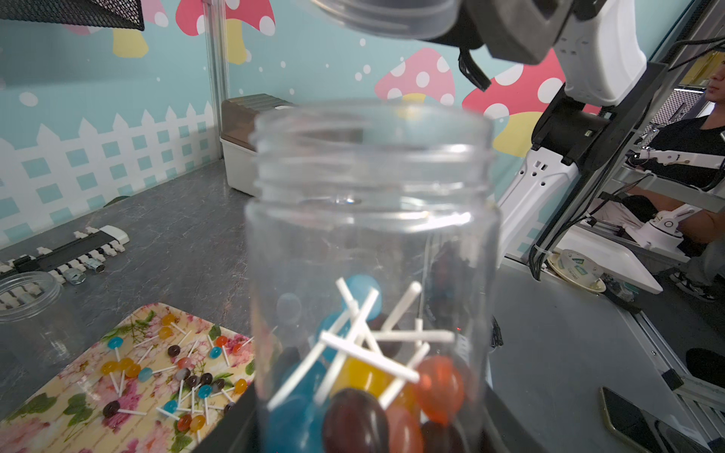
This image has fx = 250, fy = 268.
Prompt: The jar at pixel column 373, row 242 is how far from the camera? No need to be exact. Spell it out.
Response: six centimetres

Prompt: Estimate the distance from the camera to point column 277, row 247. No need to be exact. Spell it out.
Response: six centimetres

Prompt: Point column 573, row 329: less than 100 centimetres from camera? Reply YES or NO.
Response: YES

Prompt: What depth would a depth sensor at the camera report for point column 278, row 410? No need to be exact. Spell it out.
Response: six centimetres

